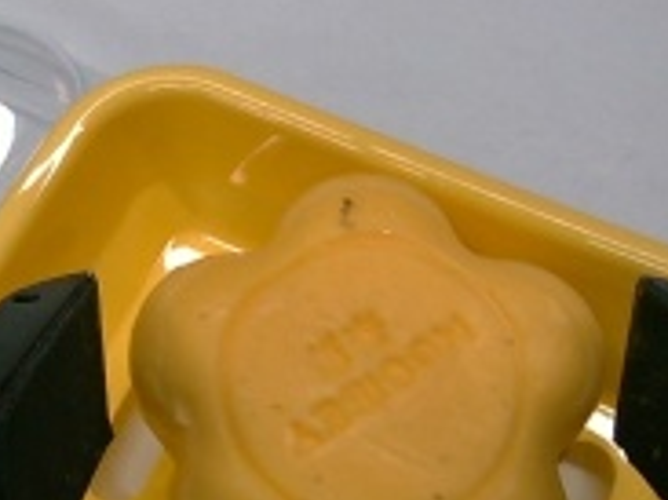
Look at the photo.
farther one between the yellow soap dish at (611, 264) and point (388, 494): yellow soap dish at (611, 264)
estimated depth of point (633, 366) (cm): 9.4
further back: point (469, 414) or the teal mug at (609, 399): Not in view.
